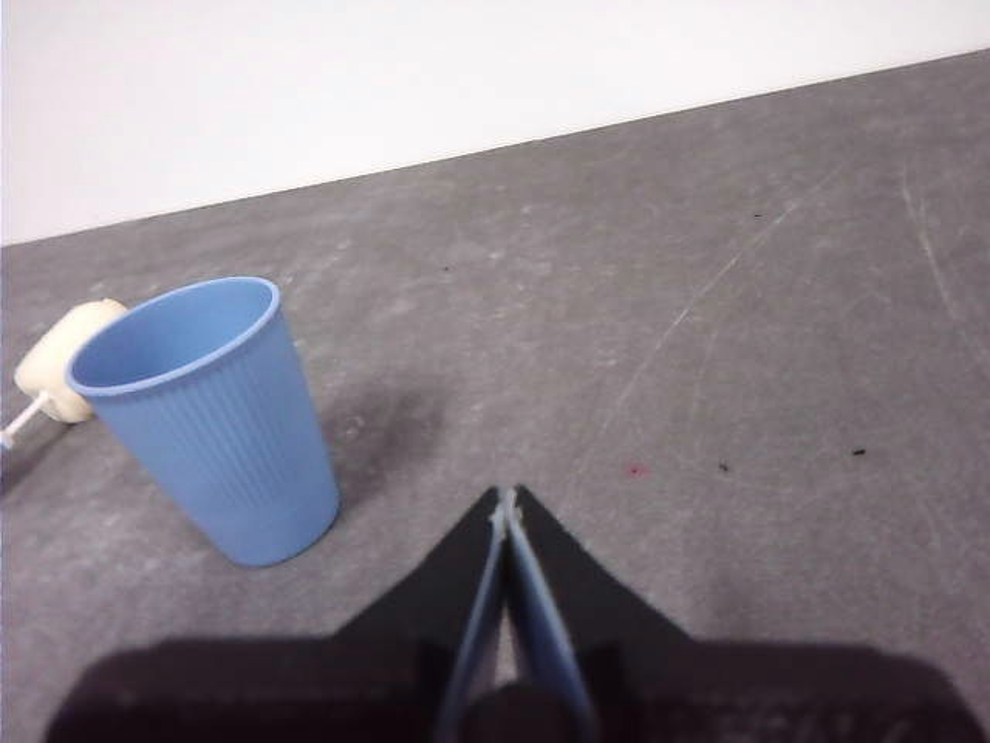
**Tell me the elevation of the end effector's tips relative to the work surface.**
0.118 m

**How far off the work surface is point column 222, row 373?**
0.098 m

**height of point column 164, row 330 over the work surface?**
0.093 m

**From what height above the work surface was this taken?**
0.213 m

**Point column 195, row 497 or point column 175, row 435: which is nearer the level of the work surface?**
point column 195, row 497

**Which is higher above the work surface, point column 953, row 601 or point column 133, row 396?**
point column 133, row 396

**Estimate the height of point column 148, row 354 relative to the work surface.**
0.088 m

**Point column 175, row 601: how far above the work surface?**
0.000 m

